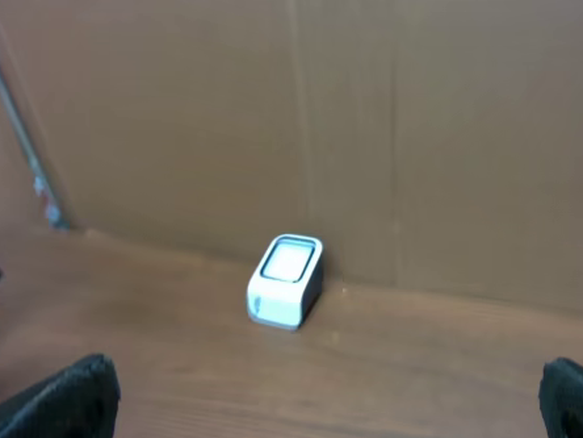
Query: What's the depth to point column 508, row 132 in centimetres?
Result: Point column 508, row 132 sits about 51.7 cm away.
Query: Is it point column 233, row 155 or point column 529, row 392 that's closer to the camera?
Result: Point column 529, row 392 is in front.
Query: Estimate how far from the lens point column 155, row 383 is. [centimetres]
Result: About 58.3 cm from the camera.
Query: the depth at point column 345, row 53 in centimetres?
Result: Depth: 56.9 cm.
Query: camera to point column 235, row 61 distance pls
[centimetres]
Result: The depth is 65.5 cm.
